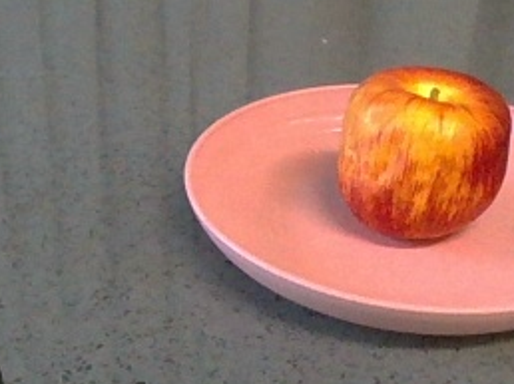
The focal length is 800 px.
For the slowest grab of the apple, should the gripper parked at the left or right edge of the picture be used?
Left
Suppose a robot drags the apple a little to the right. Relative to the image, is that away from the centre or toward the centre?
Away from the centre
